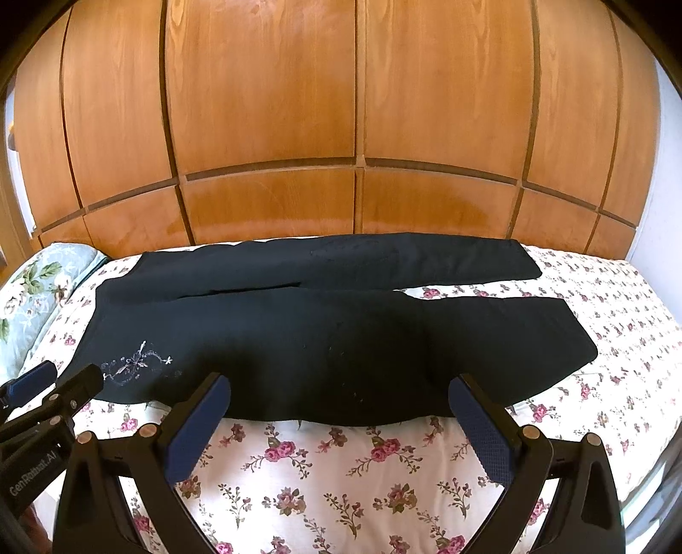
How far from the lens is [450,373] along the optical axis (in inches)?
10.79

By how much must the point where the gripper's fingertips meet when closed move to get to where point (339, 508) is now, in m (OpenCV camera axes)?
(-0.002, 0.143, 0.041)

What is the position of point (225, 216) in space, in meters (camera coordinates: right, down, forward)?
(-0.250, -0.177, 0.517)

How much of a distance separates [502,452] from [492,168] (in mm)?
582

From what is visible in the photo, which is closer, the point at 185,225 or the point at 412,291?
the point at 412,291

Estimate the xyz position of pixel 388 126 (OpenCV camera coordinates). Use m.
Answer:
(0.089, -0.318, 0.410)

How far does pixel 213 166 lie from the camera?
0.443 metres

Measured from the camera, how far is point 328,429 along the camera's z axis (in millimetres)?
234

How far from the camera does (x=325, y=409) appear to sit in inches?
9.88

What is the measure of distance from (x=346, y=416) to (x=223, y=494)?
147 mm

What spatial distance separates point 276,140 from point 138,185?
0.352m

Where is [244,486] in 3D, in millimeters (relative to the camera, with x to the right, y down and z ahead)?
(-88, 172, 183)

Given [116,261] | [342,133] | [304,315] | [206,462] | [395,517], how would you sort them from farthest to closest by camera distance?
1. [116,261]
2. [342,133]
3. [304,315]
4. [206,462]
5. [395,517]

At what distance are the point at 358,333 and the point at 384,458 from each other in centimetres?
15.8

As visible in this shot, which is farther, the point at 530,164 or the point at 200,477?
the point at 530,164

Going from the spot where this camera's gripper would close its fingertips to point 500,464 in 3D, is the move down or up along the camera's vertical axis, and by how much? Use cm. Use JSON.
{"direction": "down", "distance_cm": 1.8}

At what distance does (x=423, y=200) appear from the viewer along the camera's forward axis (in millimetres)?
509

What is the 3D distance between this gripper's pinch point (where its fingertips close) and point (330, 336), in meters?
0.194

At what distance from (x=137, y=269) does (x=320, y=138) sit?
46.3 cm

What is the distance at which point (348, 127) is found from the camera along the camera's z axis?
1.354 ft

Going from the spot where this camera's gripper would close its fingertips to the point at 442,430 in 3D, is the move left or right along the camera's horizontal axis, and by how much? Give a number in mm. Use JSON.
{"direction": "right", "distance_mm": 101}

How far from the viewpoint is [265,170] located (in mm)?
461

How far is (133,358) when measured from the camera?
276 millimetres

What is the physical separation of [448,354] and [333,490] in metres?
0.201

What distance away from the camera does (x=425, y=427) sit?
23.0 centimetres

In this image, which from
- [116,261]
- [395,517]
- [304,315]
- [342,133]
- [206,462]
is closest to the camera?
[395,517]

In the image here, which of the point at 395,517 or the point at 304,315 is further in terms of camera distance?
the point at 304,315
